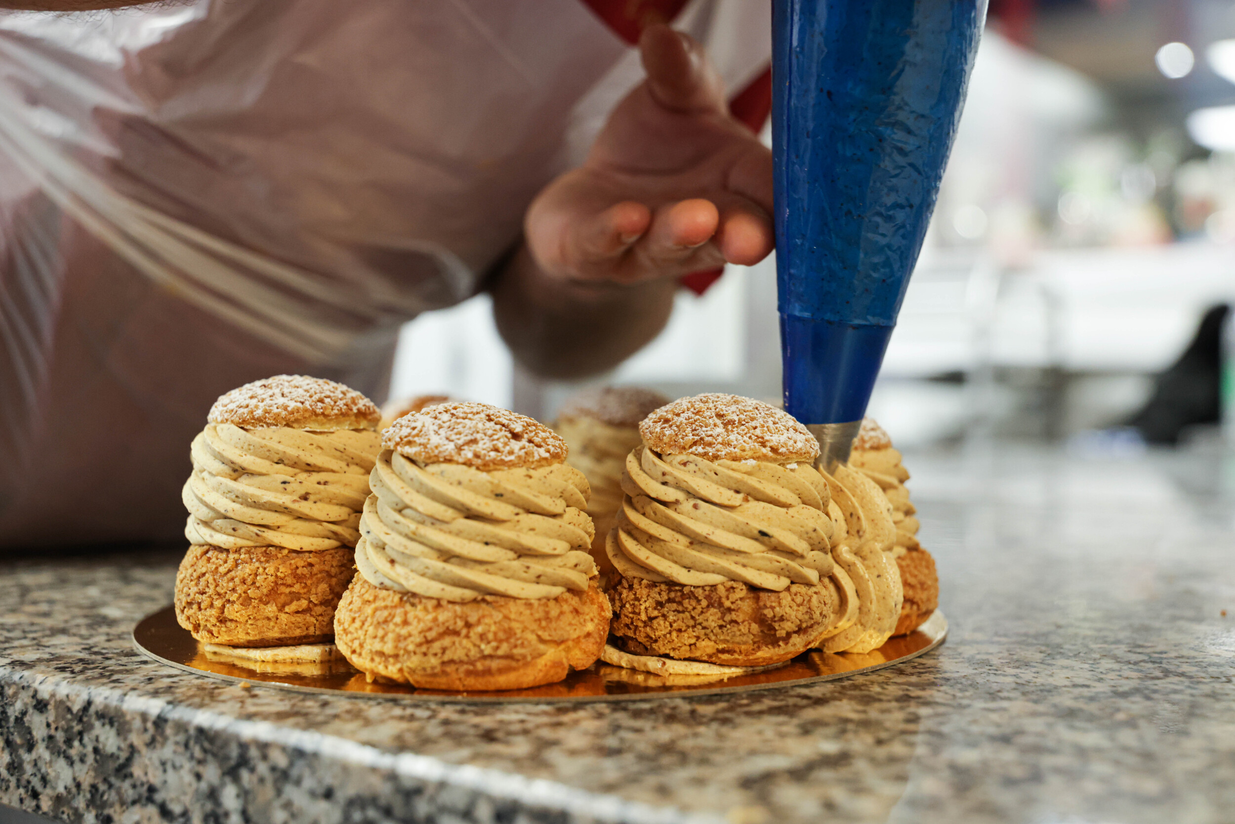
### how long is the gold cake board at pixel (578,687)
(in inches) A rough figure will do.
~9 inches.

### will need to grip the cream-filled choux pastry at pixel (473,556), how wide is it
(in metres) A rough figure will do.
~0.07 metres.

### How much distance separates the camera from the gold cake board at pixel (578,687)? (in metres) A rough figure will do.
~0.32 metres.

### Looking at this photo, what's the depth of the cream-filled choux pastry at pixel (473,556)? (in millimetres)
~314 millimetres.

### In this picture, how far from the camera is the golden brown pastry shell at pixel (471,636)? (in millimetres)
~312 millimetres.

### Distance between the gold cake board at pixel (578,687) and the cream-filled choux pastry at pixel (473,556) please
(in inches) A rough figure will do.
~2 inches.

